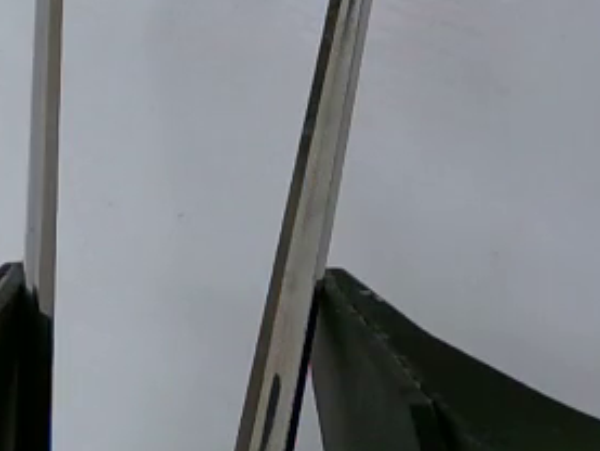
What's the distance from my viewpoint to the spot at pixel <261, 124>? 26.9 centimeters.
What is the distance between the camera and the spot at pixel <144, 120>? 26.5 centimeters.
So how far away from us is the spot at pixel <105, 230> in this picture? 27.5 centimeters.
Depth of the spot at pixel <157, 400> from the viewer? 29.4 centimeters.
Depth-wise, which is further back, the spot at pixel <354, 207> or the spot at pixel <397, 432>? The spot at pixel <354, 207>.
